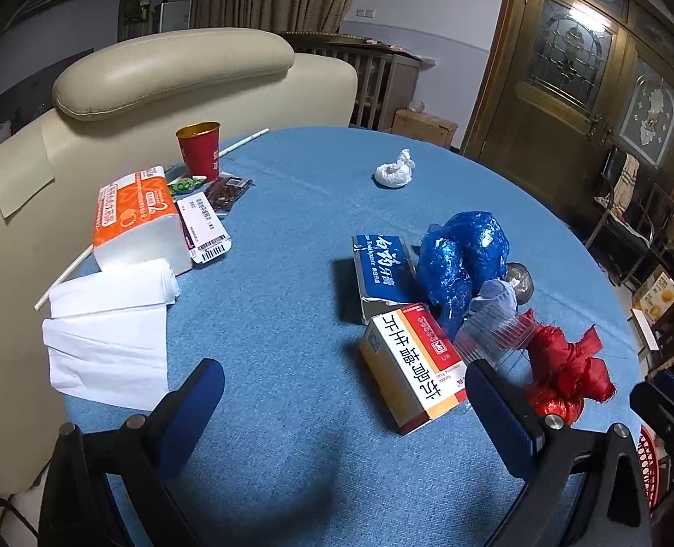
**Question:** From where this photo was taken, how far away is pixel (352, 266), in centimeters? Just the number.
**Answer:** 30

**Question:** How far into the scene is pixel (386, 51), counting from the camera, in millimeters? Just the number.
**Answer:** 1484

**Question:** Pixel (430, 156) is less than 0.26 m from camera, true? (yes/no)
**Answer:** no

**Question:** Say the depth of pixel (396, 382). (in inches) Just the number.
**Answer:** 7

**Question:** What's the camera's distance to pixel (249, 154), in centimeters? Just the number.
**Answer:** 48

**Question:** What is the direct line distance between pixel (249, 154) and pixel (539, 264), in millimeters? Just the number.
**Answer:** 534

